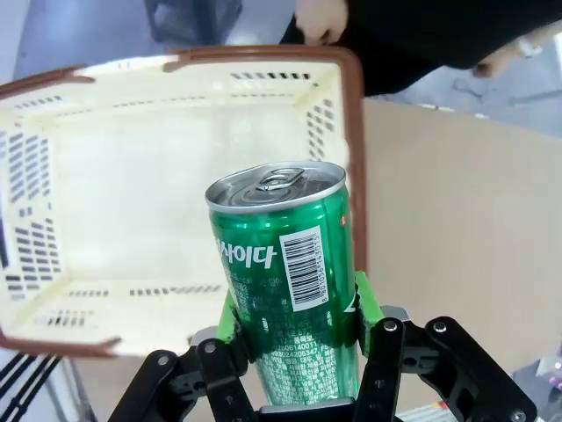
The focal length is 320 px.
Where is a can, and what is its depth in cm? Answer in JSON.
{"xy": [284, 281], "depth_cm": 10.5}
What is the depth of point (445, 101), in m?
1.35
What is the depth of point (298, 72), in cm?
26.5
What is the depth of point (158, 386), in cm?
8.9
